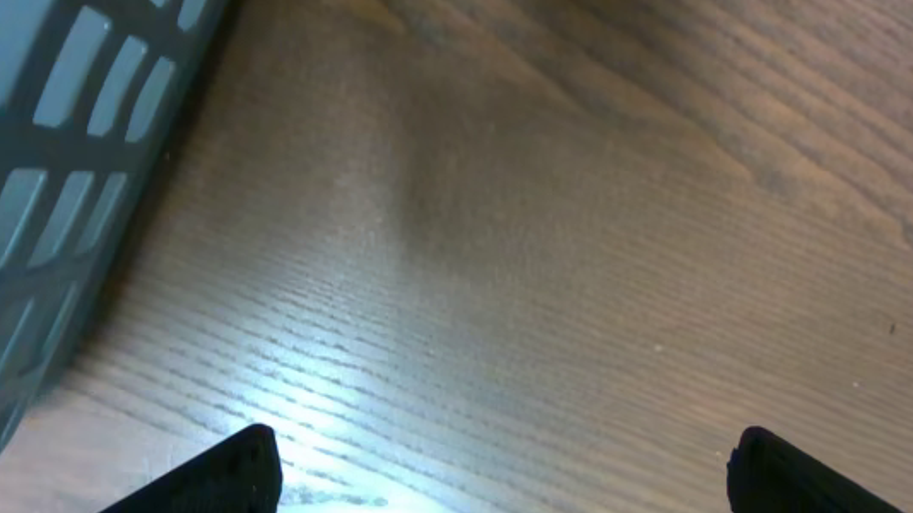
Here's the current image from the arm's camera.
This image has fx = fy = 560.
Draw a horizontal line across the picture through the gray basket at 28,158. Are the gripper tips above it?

No.

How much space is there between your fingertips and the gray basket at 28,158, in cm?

Roughly 11.5 cm.

